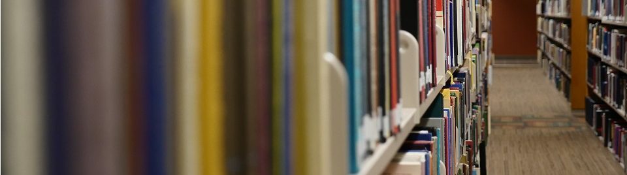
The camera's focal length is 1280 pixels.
The white bookend at x=409, y=70 — real length, in m?
At its longest, the white bookend at x=409, y=70 measures roughly 0.21 m.
